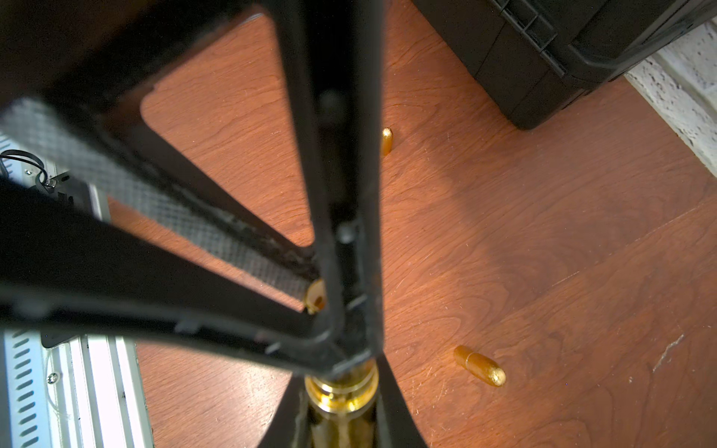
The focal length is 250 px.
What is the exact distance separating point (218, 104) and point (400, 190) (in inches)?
11.05

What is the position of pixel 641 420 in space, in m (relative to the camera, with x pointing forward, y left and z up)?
(0.249, -0.292, -0.185)

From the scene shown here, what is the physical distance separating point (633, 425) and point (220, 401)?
0.417 meters

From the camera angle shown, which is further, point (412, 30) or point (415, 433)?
point (412, 30)

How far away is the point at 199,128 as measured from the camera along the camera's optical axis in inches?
13.75

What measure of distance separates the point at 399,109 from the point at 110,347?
439 mm

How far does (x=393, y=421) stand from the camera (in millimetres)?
62

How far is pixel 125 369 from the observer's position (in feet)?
0.908

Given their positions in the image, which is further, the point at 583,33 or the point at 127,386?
the point at 127,386

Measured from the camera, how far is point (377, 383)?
72mm

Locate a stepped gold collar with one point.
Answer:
(341, 391)

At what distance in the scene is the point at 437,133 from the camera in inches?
13.09

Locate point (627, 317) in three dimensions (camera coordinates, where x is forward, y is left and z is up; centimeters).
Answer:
(27.2, -30.4, -9.8)

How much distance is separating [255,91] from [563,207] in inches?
16.85

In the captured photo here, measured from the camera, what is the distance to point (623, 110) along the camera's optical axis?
1.096 ft

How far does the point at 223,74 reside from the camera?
37.1 cm

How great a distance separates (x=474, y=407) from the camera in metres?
0.257
